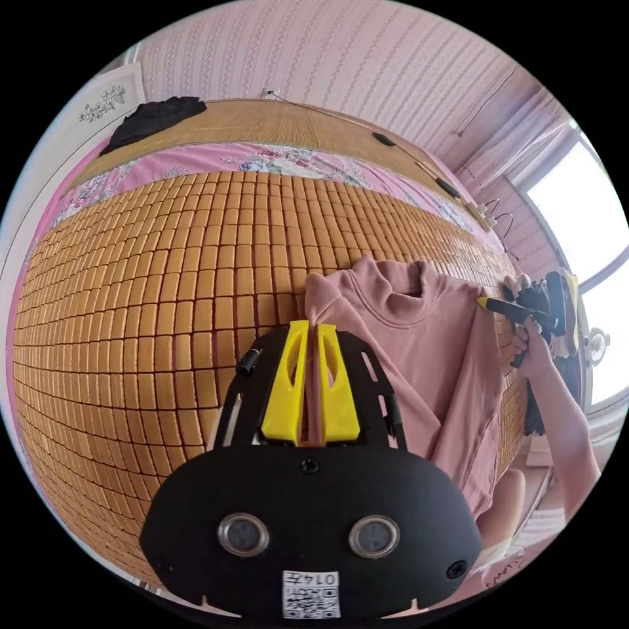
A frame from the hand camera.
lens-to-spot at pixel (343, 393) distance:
7.6 cm
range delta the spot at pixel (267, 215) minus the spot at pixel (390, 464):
23.3 cm
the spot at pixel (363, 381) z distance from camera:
8.1 cm
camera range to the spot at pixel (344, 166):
44.3 cm
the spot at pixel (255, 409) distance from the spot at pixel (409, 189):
79.2 cm
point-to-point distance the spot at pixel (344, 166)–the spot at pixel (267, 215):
37.1 cm
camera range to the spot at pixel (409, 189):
53.5 cm
